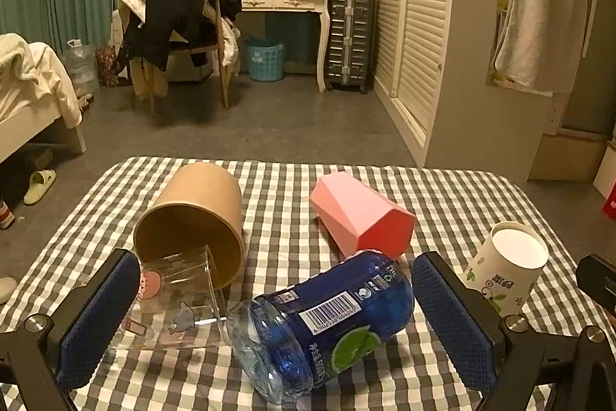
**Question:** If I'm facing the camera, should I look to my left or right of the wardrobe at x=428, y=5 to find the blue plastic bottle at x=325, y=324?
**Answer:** Right

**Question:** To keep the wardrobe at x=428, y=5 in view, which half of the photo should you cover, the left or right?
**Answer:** Left

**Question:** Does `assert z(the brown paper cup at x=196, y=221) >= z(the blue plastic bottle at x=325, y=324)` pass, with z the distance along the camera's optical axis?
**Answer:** Yes

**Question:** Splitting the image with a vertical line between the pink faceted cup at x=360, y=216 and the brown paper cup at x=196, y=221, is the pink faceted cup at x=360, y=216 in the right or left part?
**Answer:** Right

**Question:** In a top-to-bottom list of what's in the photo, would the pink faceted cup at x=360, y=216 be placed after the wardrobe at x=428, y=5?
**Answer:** Yes

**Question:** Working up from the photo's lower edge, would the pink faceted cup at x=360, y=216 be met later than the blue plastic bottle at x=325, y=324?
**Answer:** Yes

